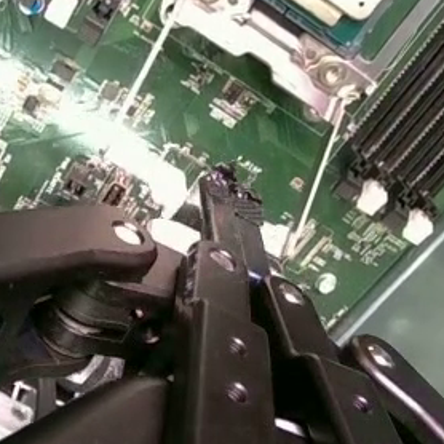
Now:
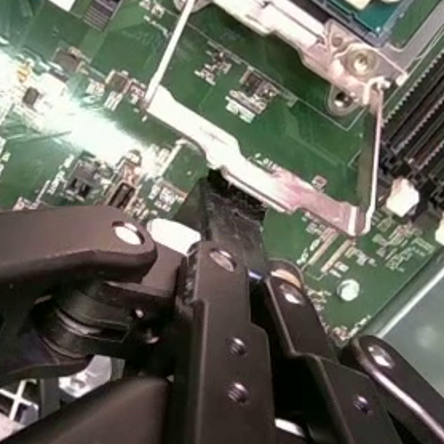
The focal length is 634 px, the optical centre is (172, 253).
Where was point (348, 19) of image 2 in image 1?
[321, 34]
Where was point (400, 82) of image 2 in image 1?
[369, 91]
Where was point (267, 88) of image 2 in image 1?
[248, 96]
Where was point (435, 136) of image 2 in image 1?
[403, 141]
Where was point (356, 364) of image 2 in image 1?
on the gripper
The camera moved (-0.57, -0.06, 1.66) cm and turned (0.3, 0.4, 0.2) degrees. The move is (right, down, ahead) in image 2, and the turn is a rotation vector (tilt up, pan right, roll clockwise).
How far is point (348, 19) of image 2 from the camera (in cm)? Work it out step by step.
Match in image 1: (321, 34)
Lens distortion: small
With the camera's turn undone = (321, 34) rotated by (-0.3, -0.4, -0.2) degrees = (315, 38)
Parallax in x = 315 - 348 = -33 px
Pixels from centre = 315 - 172 = 143 px
Depth = (focal length · move right - pixels from centre · move ahead) / parallax = (634 · (-0.57) - 143 · 1.66) / (-33) = (-361.38 - 237.38) / (-33) = -598.76 / (-33) = 18.1 cm
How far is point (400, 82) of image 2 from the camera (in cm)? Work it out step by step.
Match in image 1: (369, 91)
Lens distortion: small
With the camera's turn undone = (369, 91) rotated by (-0.3, -0.4, -0.2) degrees = (363, 94)
Parallax in x = 363 - 400 = -37 px
Pixels from centre = 363 - 172 = 191 px
Depth = (focal length · move right - pixels from centre · move ahead) / parallax = (634 · (-0.57) - 191 · 1.66) / (-37) = (-361.38 - 317.06) / (-37) = -678.44 / (-37) = 18.3 cm
